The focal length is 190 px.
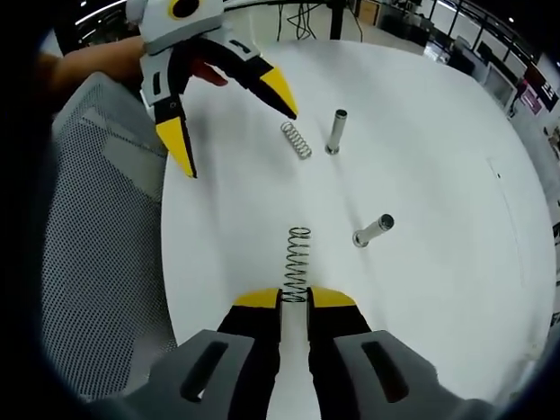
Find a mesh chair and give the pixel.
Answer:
[102,218]

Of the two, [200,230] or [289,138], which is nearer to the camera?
[200,230]

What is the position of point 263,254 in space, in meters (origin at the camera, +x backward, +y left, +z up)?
(-0.172, 0.015, -0.040)

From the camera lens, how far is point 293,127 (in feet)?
0.691

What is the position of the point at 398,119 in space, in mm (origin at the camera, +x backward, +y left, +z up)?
(-229, -182, 140)

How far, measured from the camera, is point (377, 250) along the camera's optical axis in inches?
6.48

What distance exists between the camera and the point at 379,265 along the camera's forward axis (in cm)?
15.9

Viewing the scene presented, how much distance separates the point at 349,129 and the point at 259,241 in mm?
179

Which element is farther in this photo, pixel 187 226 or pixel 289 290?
pixel 187 226

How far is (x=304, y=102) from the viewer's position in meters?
0.245

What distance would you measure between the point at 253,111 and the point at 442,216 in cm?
28.7

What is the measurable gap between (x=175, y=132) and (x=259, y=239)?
0.387ft

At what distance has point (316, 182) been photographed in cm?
19.5

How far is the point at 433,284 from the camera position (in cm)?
14.4

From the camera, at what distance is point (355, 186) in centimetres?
19.0

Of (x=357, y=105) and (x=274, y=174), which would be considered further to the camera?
(x=357, y=105)

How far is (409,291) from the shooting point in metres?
0.145

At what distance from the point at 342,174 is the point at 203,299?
192mm
